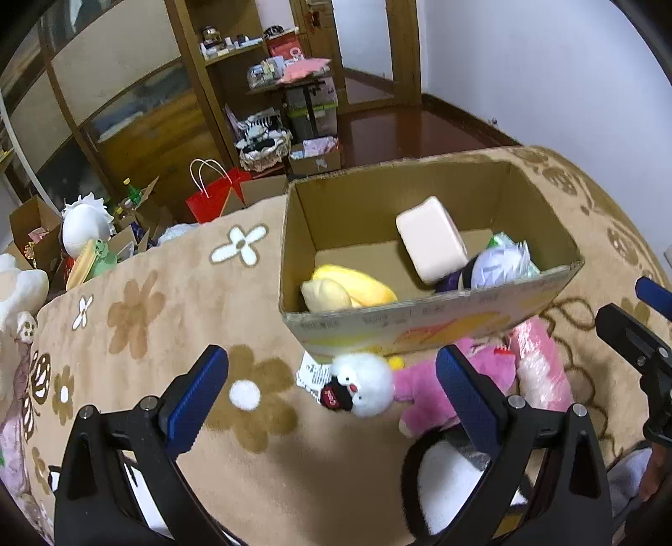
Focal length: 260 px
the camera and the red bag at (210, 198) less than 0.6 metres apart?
no

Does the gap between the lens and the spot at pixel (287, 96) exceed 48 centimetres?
yes

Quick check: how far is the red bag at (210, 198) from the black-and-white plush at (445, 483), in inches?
about 34.4 inches

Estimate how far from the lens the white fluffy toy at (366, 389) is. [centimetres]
about 19.3 centimetres

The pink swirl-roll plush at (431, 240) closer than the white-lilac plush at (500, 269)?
no

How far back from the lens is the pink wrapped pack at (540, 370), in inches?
about 6.8 inches

